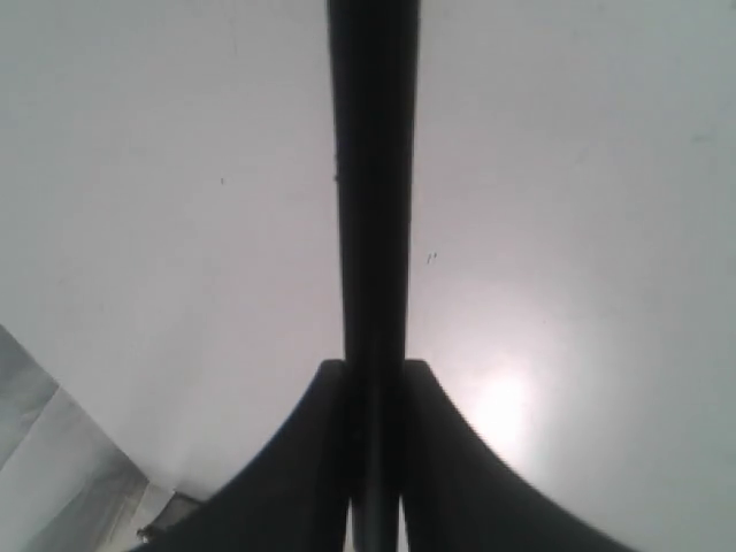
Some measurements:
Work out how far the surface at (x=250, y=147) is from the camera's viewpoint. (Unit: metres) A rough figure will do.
0.25 m

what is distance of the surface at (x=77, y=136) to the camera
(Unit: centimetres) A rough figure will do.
29 cm

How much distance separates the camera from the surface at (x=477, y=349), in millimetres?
299 mm

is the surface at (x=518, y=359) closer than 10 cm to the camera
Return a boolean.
false

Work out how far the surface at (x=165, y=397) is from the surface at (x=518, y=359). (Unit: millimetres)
384 mm

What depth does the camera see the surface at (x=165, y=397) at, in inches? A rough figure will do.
22 in

